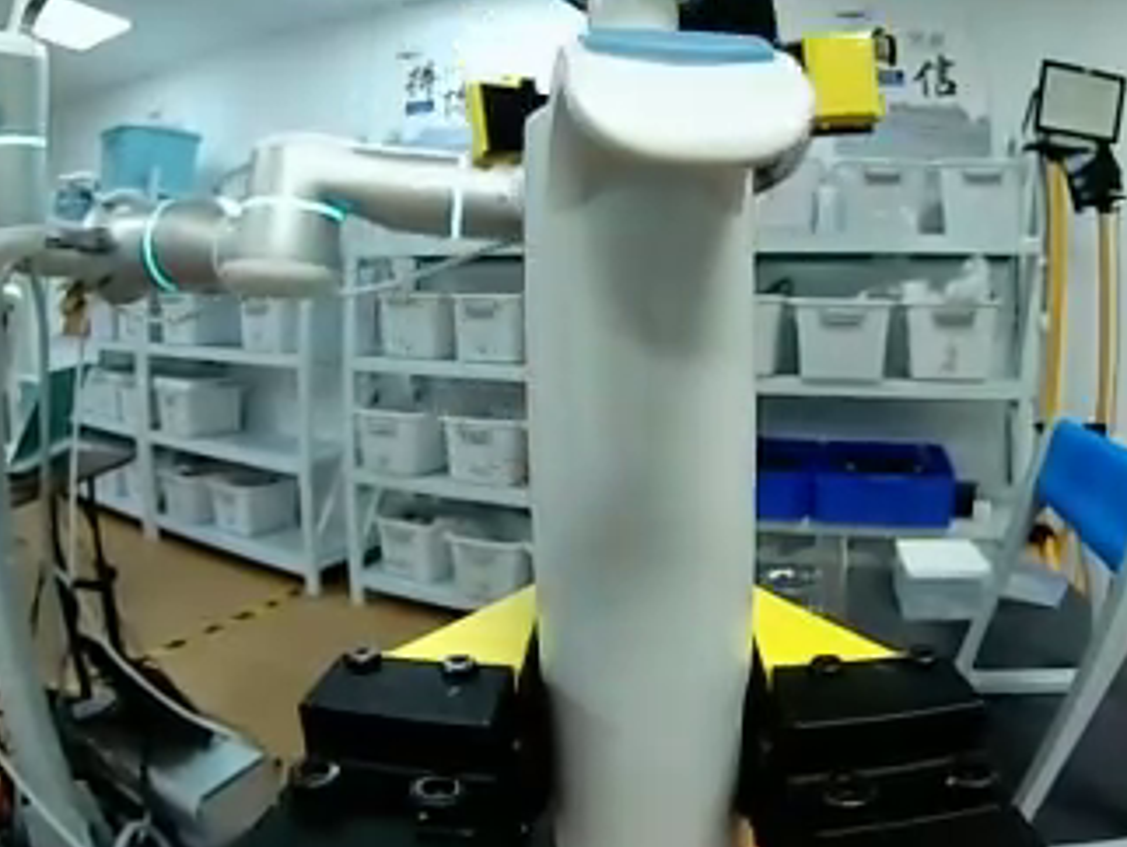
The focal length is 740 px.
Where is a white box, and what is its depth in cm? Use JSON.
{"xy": [838, 330], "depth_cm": 203.9}
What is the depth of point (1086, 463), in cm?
47.1
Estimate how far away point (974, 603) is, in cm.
77.3
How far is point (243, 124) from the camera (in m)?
3.45
